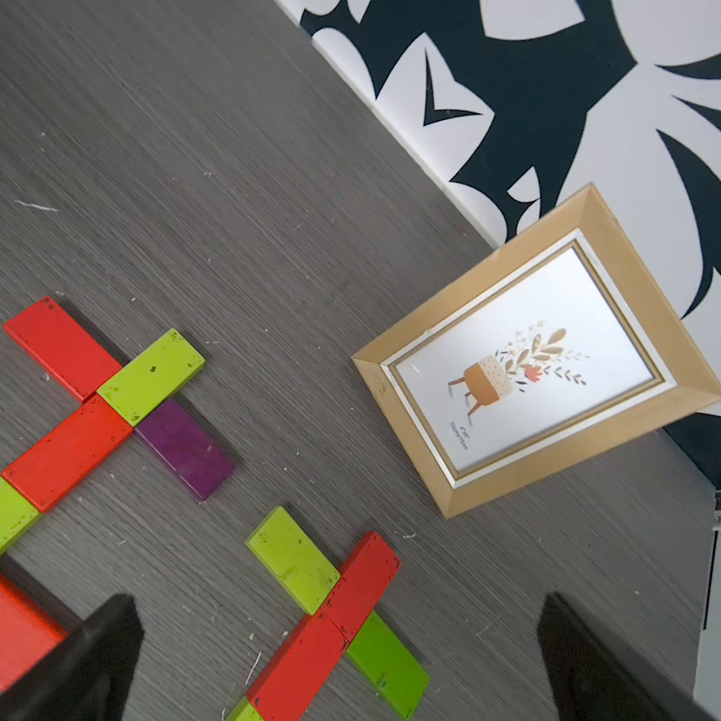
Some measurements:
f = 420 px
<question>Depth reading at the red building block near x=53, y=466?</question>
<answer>It's roughly 22.7 cm from the lens.</answer>
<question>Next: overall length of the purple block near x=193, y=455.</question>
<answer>5.9 cm or so.</answer>
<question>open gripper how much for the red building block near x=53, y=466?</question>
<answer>Best guess: 2.9 cm.</answer>
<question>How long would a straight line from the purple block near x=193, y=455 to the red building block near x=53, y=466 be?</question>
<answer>approx 7.2 cm</answer>
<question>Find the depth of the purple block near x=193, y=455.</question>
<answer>Close to 25.8 cm.</answer>
